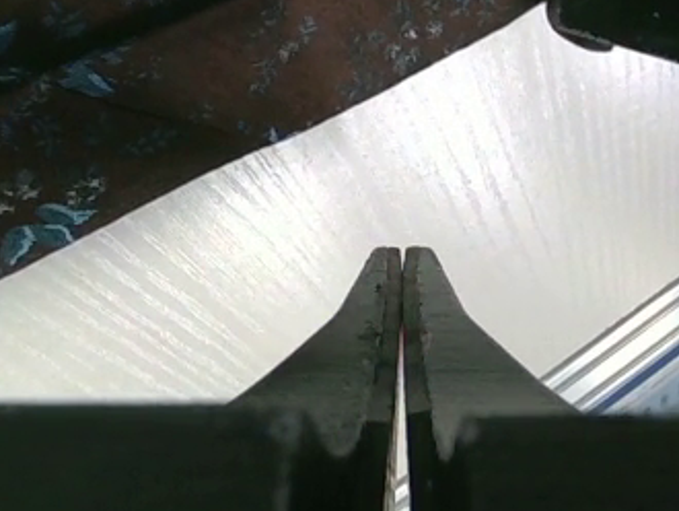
the point at x=498, y=400 depth estimate	80 mm.
the point at x=68, y=143 range from camera	123 mm.
camera-nearest of the point at x=299, y=52 and the point at x=511, y=126	The point at x=299, y=52.
the point at x=233, y=143 vs the point at x=638, y=157 closest	The point at x=233, y=143.
depth to the point at x=332, y=11	128 mm.
